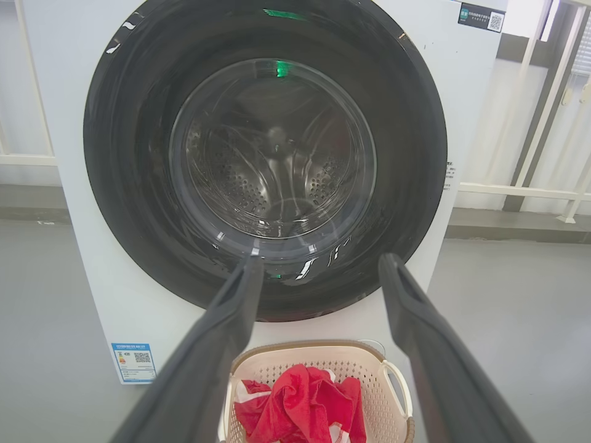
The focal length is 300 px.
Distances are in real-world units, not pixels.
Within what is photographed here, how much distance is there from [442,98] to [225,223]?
37.0 centimetres

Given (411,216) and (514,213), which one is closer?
(411,216)

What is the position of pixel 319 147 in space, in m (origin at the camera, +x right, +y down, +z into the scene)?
(0.035, -0.107, 0.436)

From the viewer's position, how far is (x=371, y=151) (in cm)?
40.7

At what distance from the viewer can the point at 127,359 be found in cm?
55.5

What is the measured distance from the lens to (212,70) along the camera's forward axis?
358 millimetres

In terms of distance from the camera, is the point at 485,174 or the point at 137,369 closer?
the point at 137,369

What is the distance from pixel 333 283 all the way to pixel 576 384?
661mm

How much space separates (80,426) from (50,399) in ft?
0.321

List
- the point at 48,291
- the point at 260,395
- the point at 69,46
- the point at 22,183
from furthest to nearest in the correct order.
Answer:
the point at 22,183 > the point at 48,291 > the point at 260,395 > the point at 69,46

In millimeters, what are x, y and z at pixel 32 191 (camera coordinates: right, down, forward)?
(-1016, -118, 1209)

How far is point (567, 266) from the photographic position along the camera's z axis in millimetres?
1083

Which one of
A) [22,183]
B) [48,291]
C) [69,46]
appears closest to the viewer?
[69,46]

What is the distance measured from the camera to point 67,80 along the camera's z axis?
35.9 cm

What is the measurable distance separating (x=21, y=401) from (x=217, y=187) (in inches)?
21.52

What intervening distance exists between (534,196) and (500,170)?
0.832 feet

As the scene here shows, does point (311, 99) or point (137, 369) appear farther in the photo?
point (137, 369)

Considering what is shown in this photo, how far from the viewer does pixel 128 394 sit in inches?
23.15

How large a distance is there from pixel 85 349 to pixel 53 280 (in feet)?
1.035

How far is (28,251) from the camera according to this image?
0.994 metres

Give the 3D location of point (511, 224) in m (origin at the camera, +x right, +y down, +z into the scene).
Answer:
(1.046, 0.015, 1.370)

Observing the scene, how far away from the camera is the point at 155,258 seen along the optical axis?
43.7cm

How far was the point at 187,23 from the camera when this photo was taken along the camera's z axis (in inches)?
12.53
